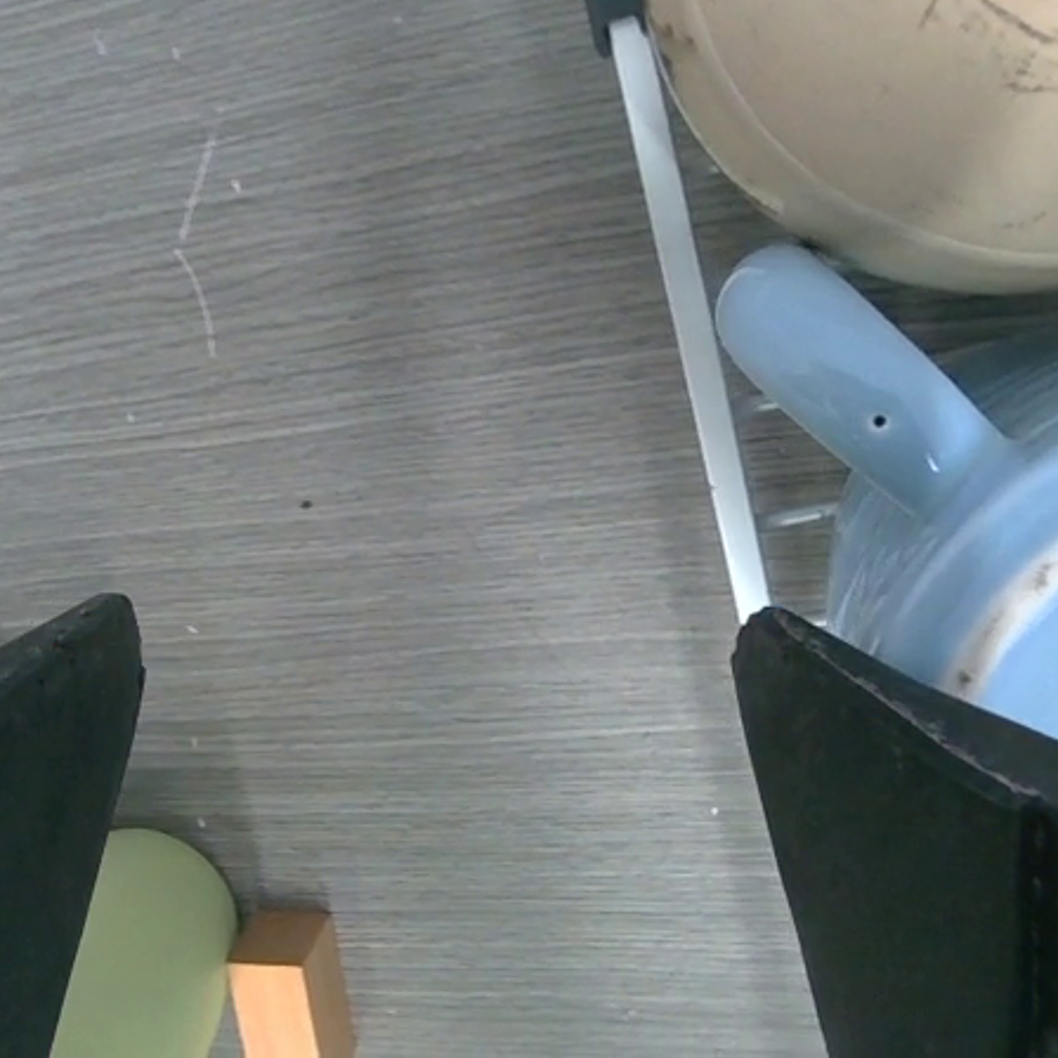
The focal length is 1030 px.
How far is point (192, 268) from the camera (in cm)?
26.7
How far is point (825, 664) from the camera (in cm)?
11.6
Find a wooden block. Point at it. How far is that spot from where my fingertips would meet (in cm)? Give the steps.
Where the fingertips would meet: pixel (434, 628), depth ≈ 14.9 cm
Wooden block: pixel (289, 997), depth ≈ 28.9 cm
Ahead = object depth - fingertip depth = 28.9 - 14.9 = 14.0 cm
Right of the fingertips ≈ -4.4 cm
Down from the fingertips ≈ 12.3 cm
Straight-line distance = √(ahead² + right² + down²) = √(14.0² + (-4.4)² + 12.3²) = 19.1 cm
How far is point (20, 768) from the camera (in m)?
0.108
